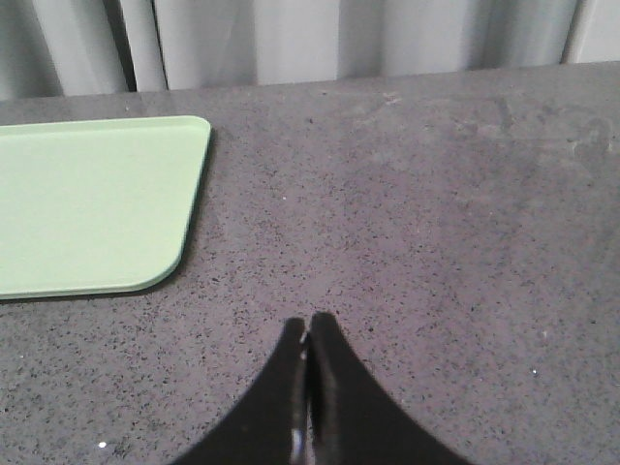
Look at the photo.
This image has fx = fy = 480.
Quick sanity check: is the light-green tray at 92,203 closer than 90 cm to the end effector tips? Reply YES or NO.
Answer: YES
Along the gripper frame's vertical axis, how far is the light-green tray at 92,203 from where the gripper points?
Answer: down 7.0 cm
